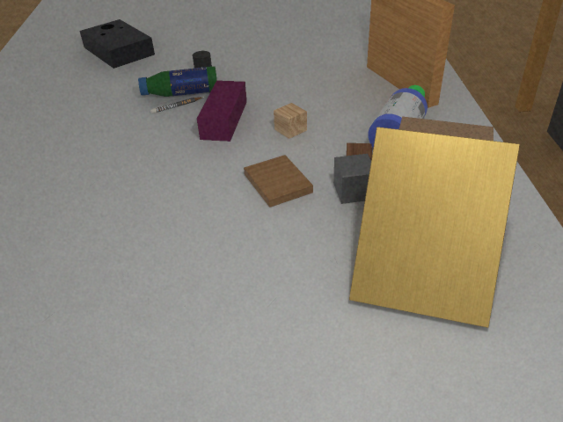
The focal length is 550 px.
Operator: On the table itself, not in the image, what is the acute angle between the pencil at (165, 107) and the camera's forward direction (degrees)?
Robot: 63
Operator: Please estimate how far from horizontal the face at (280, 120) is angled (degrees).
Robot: 89
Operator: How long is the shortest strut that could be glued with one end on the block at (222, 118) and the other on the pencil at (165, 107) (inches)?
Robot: 1.1
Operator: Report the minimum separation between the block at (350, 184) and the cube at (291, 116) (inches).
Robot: 5.1
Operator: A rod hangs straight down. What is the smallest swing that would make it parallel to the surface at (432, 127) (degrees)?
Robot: 90
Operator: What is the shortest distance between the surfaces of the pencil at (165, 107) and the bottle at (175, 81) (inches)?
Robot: 0.4
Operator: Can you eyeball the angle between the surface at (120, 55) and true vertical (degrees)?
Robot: 0
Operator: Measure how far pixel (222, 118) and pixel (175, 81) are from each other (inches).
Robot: 6.4
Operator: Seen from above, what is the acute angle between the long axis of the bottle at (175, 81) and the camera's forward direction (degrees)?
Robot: 83
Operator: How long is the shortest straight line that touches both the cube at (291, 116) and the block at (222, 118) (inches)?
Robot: 2.4
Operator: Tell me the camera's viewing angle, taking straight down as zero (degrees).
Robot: 50
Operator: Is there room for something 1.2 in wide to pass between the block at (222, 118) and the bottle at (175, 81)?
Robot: No.
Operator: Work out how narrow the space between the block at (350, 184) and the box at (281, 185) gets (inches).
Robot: 1.2
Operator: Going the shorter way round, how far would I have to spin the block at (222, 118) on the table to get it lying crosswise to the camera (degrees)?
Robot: 81
